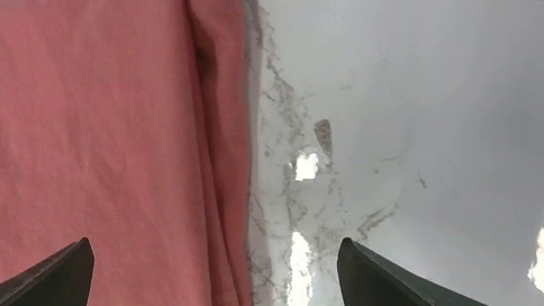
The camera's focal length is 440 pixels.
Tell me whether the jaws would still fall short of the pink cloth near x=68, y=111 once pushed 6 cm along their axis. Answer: Yep
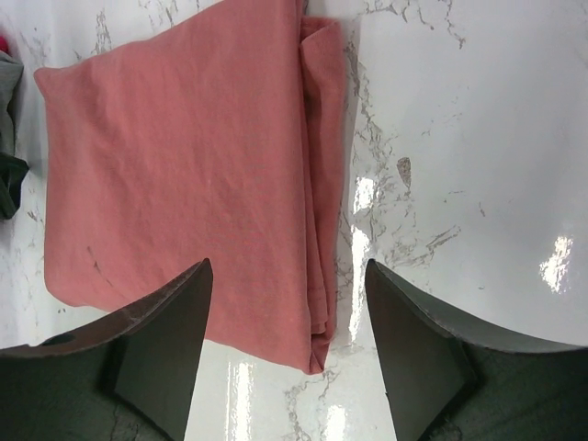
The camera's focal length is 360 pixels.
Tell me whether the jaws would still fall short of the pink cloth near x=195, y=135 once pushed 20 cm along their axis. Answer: Nope
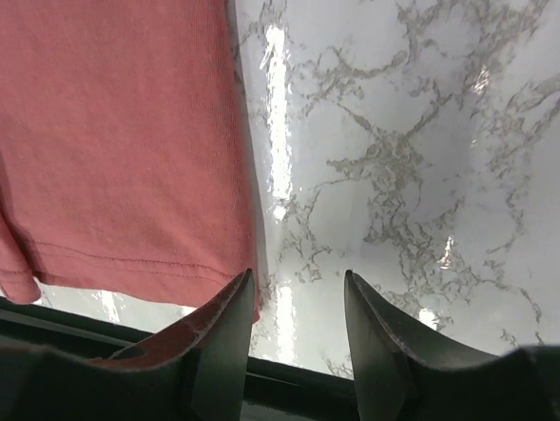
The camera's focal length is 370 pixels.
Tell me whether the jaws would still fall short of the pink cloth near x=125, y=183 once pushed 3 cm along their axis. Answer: Yep
